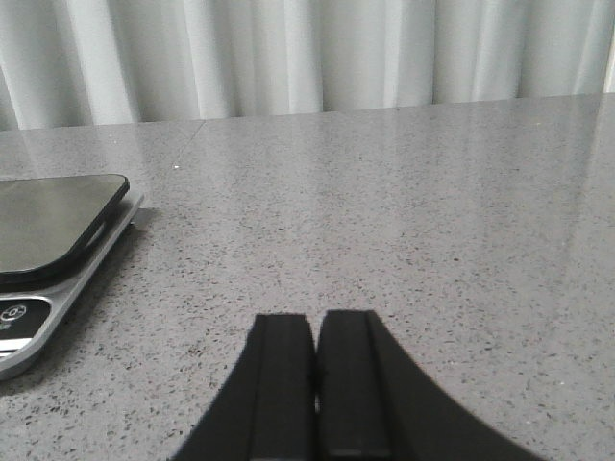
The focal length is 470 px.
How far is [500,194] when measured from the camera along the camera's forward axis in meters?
0.397

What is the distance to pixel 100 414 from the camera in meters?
0.211

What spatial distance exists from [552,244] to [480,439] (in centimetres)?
29.4

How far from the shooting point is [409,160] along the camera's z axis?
1.589 feet

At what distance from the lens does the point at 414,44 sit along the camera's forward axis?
660mm

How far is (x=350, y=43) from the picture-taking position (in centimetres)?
67.6

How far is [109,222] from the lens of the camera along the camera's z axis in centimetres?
33.4

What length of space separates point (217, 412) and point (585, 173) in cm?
44.8

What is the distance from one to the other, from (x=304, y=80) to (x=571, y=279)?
0.485m

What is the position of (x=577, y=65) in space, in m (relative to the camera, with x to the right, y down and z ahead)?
(0.385, -0.217, 0.674)

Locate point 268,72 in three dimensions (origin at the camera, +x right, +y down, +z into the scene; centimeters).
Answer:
(-5.2, -21.3, 68.9)

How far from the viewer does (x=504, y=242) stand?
0.327m

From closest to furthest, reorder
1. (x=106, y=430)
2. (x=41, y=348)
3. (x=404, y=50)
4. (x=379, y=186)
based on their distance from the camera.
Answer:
(x=106, y=430) < (x=41, y=348) < (x=379, y=186) < (x=404, y=50)

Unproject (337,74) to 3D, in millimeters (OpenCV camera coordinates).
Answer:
(48, -212, 693)

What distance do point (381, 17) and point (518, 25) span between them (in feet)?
0.607

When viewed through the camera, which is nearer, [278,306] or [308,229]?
[278,306]

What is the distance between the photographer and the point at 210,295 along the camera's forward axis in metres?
0.289

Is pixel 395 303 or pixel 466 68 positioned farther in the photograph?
pixel 466 68

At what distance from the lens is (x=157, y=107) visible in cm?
70.5

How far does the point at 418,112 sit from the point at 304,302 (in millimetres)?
451

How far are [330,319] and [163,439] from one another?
0.134 meters

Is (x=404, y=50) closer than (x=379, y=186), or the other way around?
(x=379, y=186)

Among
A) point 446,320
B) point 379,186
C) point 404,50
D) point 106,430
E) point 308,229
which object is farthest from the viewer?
point 404,50
